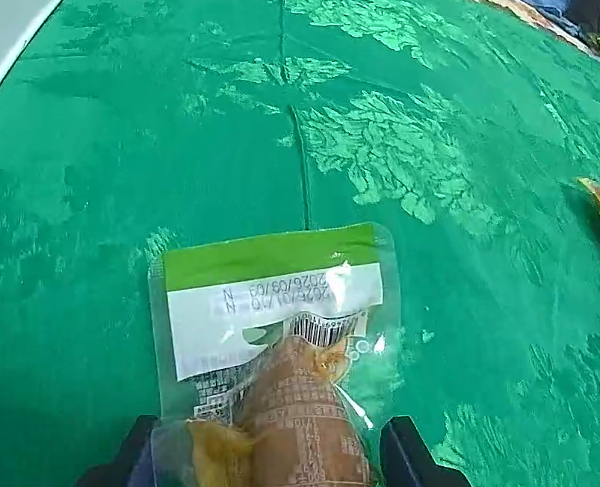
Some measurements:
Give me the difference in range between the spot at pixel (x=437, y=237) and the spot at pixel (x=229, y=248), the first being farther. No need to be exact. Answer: The depth of the spot at pixel (x=437, y=237) minus the depth of the spot at pixel (x=229, y=248) comes out to 6 centimetres.
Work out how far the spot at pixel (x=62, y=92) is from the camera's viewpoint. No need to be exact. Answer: The range from the camera to the spot at pixel (x=62, y=92) is 21 centimetres.
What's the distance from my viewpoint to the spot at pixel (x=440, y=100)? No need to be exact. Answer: The spot at pixel (x=440, y=100) lies at roughly 29 centimetres from the camera.
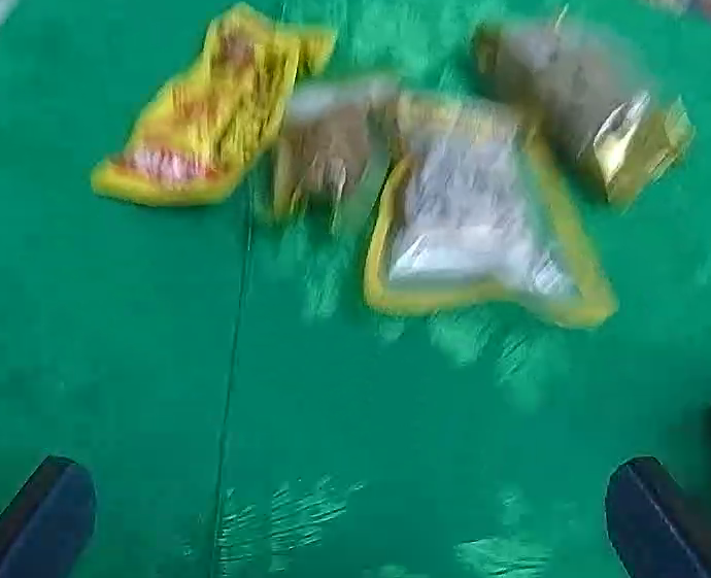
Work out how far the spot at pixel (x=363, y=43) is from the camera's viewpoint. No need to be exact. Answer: The range from the camera to the spot at pixel (x=363, y=43) is 37 centimetres.
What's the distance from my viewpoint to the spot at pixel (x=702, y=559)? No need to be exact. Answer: The spot at pixel (x=702, y=559) lies at roughly 8 centimetres from the camera.
